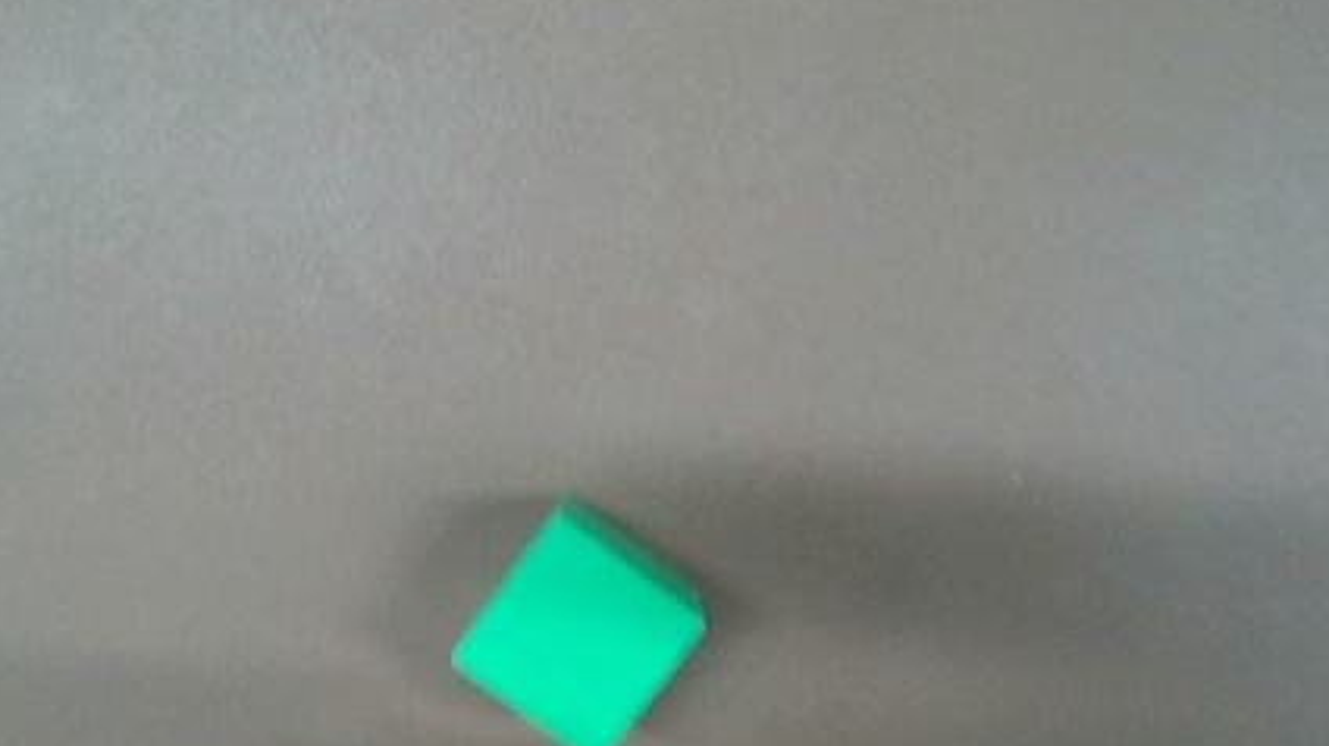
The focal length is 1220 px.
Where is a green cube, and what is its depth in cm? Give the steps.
Location: (578, 631)
Edges: (506, 573), (666, 688)
Apparent span = sqrt((666 - 506)^2 + (688 - 573)^2) = 197 px
Real span ≈ 3.7 cm
Distance from the camera = focal length * real span / apparent span = 1220 * 3.7 / 197 = 22.9 cm
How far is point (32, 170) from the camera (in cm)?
25.5
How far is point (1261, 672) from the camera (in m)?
0.255
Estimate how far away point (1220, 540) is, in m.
0.254
